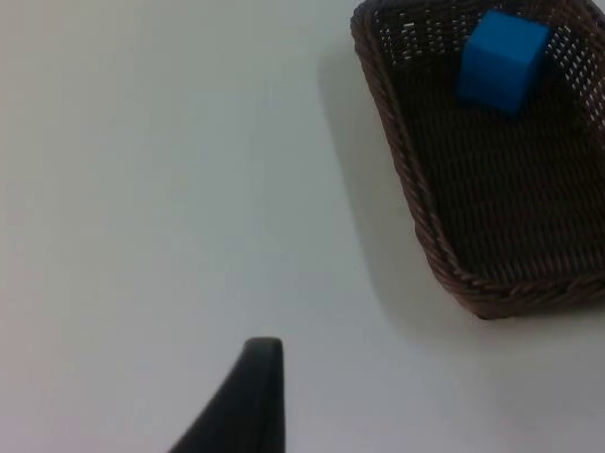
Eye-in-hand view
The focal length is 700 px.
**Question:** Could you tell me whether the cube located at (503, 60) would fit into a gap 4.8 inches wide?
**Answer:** Yes.

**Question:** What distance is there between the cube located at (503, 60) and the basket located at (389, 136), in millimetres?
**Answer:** 116 millimetres.

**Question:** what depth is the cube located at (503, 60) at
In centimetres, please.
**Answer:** 51.3 centimetres.

